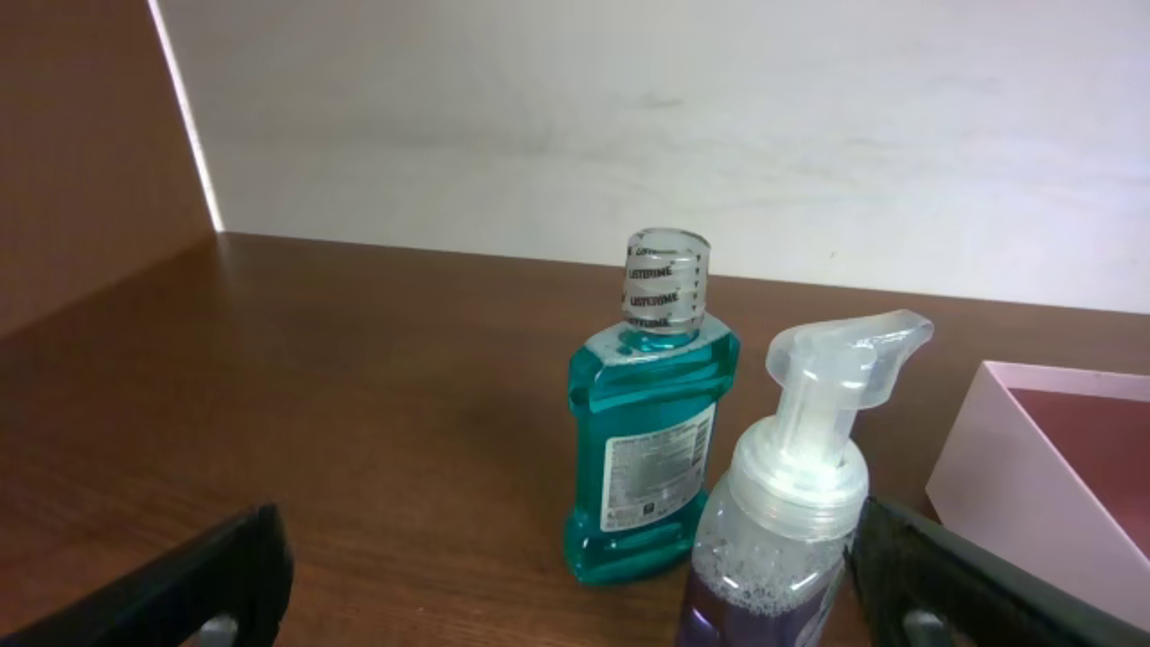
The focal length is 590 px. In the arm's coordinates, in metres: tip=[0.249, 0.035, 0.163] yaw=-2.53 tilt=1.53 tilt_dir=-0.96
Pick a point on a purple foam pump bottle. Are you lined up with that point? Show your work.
Purple foam pump bottle: at (802, 522)
Going straight down, the gripper lands: below the picture
Gap right in the picture ~ 0.068 m
Gap up in the picture ~ 0.056 m
Picture right, in the arm's axes = (cos(yaw), sin(yaw)) = (cos(-2.53), sin(-2.53)) = (-0.819, -0.574)
Picture up, in the arm's axes = (-sin(yaw), cos(yaw)) = (0.574, -0.819)
Move = gap right * picture right + gap up * picture up = 0.068 * (-0.819, -0.574) + 0.056 * (0.574, -0.819) = (-0.024, -0.085) m
Goal = tip + move = (0.249, 0.035) + (-0.024, -0.085) = (0.225, -0.050) m
Distance to move = sqrt((-0.024)**2 + (-0.085)**2) = 0.088 m
Lined up (within 0.02 m)? 0.088 >= 0.02, so no
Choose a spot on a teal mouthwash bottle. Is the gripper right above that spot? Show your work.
Teal mouthwash bottle: at (651, 432)
Going straight down, the gripper lands: below the picture
Gap right in the picture ~ 0.033 m
Gap up in the picture ~ 0.124 m
Picture right, in the arm's axes = (cos(yaw), sin(yaw)) = (cos(-2.53), sin(-2.53)) = (-0.819, -0.574)
Picture up, in the arm's axes = (-sin(yaw), cos(yaw)) = (0.574, -0.819)
Move = gap right * picture right + gap up * picture up = 0.033 * (-0.819, -0.574) + 0.124 * (0.574, -0.819) = (0.044, -0.120) m
Goal = tip + move = (0.249, 0.035) + (0.044, -0.120) = (0.293, -0.085) m
Distance to move = sqrt(0.044**2 + (-0.120)**2) = 0.128 m
Lined up (within 0.02 m)? 0.128 >= 0.02, so no
